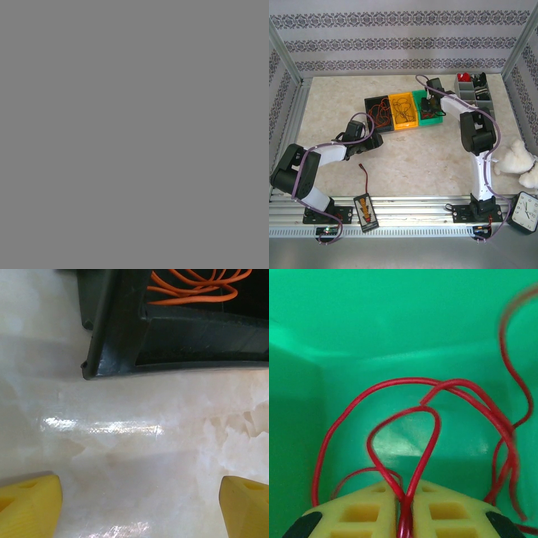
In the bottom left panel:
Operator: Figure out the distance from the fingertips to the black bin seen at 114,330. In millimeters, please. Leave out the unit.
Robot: 64
